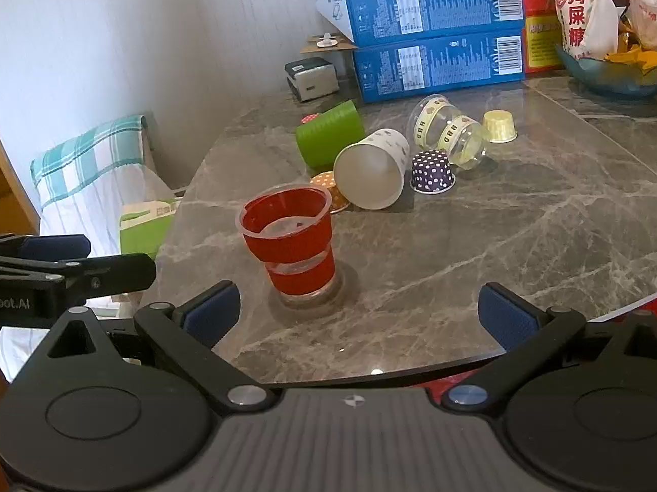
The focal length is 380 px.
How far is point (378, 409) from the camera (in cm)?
5.3
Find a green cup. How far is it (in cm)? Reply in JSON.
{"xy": [337, 128], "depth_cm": 43.4}
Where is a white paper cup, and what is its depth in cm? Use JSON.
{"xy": [368, 170], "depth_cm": 35.2}
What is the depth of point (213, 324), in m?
0.10
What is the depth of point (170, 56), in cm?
77.1
